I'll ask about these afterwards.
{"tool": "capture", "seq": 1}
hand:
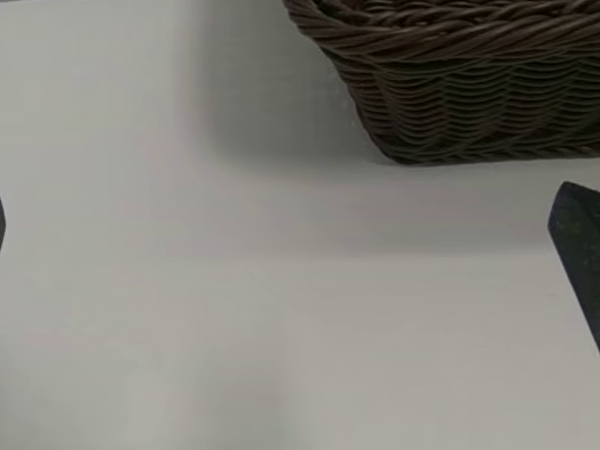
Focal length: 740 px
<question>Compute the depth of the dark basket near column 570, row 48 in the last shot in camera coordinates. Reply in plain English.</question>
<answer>Approximately 0.24 m.</answer>
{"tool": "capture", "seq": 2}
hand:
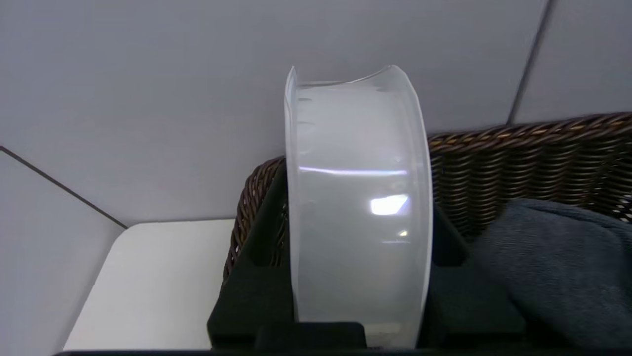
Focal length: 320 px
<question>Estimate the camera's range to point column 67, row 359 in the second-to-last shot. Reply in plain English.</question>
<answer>It's roughly 0.29 m from the lens.</answer>
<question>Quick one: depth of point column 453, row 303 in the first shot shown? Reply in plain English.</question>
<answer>Maybe 0.29 m.</answer>
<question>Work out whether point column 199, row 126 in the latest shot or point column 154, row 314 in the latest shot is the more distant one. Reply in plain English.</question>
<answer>My answer is point column 154, row 314 in the latest shot.</answer>
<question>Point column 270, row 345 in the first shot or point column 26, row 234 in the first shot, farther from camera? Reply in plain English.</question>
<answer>That would be point column 26, row 234 in the first shot.</answer>
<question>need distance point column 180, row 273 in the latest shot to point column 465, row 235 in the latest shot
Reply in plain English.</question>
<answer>Straight line: 0.28 m.</answer>
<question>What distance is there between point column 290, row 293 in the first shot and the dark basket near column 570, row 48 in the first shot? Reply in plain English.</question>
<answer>Just about 0.13 m.</answer>
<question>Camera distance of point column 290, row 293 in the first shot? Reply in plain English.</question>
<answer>0.30 m, roughly.</answer>
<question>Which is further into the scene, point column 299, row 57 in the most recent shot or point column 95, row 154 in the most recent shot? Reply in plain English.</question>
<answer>Point column 95, row 154 in the most recent shot, it's more distant.</answer>
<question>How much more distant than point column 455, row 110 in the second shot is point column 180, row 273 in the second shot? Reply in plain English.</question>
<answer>Looks like 0.12 m.</answer>
